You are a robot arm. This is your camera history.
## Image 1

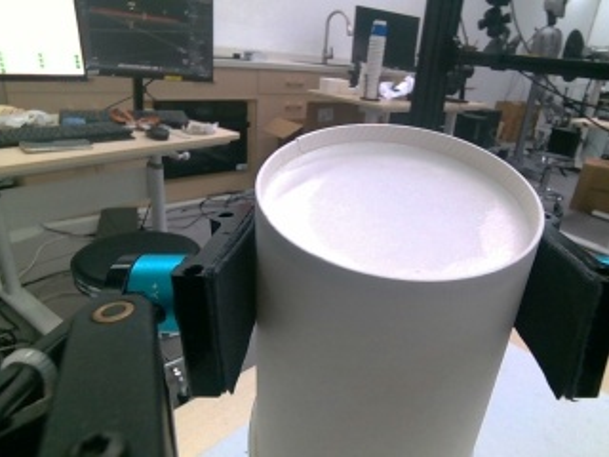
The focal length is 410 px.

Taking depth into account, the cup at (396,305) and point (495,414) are 43 centimetres apart.
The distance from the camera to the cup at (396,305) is 7 centimetres.
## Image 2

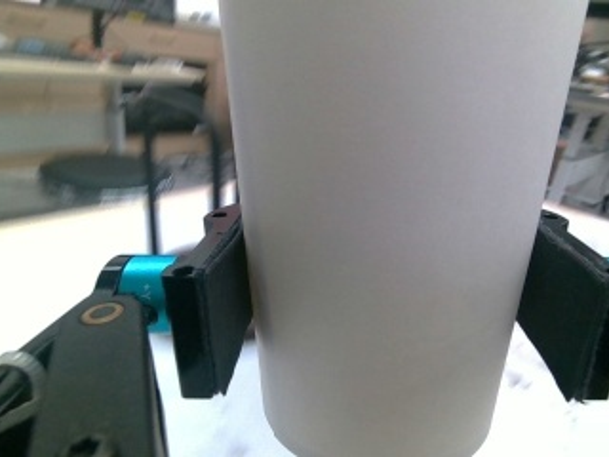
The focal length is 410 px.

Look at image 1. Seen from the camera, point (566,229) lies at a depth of 260 centimetres.
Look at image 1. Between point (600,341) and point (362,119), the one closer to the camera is point (600,341).
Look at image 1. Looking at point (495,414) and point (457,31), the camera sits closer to point (495,414).
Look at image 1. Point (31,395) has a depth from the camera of 7 centimetres.
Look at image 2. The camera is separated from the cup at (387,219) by 7 centimetres.
